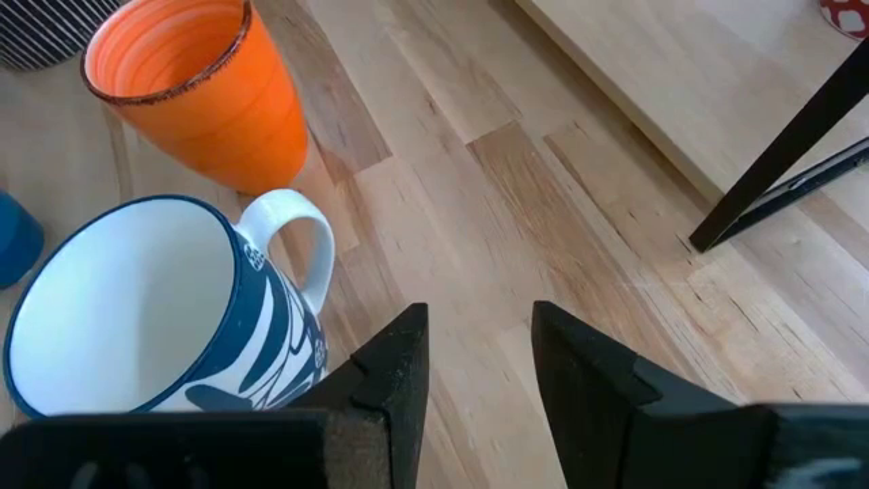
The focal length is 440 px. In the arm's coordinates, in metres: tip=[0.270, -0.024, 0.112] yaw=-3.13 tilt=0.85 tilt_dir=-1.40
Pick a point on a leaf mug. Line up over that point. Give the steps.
Leaf mug: pixel (136, 319)
Going straight down, the gripper lands at: (509, 398)
Gap right in the image ≈ -0.147 m
Gap up in the image ≈ 0.022 m
Image right, in the arm's axes = (cos(yaw), sin(yaw)) = (cos(-3.13), sin(-3.13)) = (-1.000, -0.012)
Image up, in the arm's axes = (-sin(yaw), cos(yaw)) = (0.012, -1.000)
Move = gap right × image right + gap up × image up = -0.147 × (-1.000, -0.012) + 0.022 × (0.012, -1.000) = (0.147, -0.020) m
New position = tip + move = (0.270, -0.024) + (0.147, -0.020) = (0.417, -0.044) m
Distance to move = √(0.147² + (-0.020)²) = 0.148 m
Lined up before moving (within 0.02 m)? 0.148 ≥ 0.02, so no
